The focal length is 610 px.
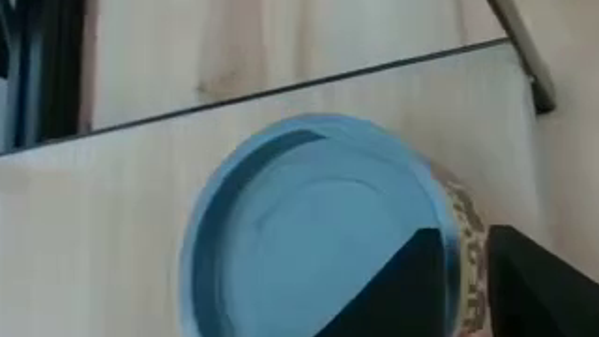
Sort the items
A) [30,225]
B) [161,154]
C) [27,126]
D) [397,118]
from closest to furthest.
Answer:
[397,118], [161,154], [30,225], [27,126]

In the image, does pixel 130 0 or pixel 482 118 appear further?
pixel 130 0

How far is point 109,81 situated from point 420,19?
0.471ft

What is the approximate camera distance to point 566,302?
0.231ft

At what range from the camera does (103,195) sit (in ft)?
0.667

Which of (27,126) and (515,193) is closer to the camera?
(515,193)

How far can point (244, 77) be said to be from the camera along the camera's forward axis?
0.793ft

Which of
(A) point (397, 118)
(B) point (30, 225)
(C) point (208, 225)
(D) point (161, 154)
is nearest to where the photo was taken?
(C) point (208, 225)

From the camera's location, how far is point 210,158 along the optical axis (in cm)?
18.4

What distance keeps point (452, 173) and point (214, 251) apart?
0.180 feet

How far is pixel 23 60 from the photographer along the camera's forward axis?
28.7 cm

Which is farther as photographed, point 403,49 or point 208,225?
point 403,49

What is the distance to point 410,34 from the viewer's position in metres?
0.207

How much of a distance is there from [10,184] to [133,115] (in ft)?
0.191

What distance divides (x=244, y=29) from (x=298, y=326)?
0.154 m

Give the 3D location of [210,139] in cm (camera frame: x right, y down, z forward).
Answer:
(-2.5, -0.9, 18.5)

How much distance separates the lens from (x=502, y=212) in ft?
0.449

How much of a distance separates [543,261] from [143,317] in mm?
134

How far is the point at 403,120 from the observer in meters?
0.154

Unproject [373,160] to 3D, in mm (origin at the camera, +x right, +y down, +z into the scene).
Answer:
(14, -2, 115)

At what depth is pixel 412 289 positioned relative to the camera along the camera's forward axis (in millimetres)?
78

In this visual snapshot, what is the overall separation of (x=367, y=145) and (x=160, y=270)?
9.6cm

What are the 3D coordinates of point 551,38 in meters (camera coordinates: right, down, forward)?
(0.080, -0.041, 0.181)
